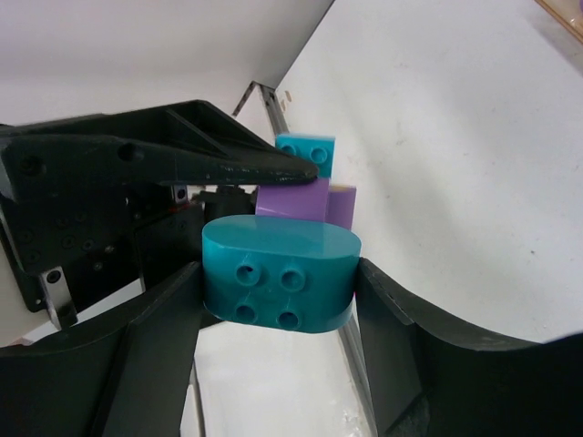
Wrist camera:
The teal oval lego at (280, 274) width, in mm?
57 mm.

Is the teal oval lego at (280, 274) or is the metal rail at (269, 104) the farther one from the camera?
The metal rail.

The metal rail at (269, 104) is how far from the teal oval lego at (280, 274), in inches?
23.5 in.

